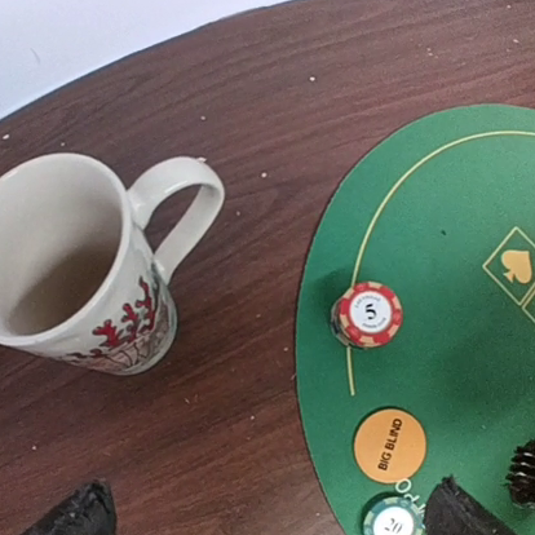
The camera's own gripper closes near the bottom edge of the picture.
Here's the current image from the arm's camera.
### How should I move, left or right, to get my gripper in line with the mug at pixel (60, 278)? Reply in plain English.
Measured against the claw, the mug at pixel (60, 278) lies left.

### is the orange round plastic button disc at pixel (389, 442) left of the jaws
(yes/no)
no

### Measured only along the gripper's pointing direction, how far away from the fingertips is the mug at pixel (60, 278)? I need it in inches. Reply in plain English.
Projected onto the approach axis, the distance from the fingertips to the mug at pixel (60, 278) comes to 6.3 in.

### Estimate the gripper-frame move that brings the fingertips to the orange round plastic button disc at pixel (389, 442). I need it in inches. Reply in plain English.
In the end effector's own frame, reaching the orange round plastic button disc at pixel (389, 442) takes a move of 3.0 in right, 4.5 in down and 5.3 in forward.

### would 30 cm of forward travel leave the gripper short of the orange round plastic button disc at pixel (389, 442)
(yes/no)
no

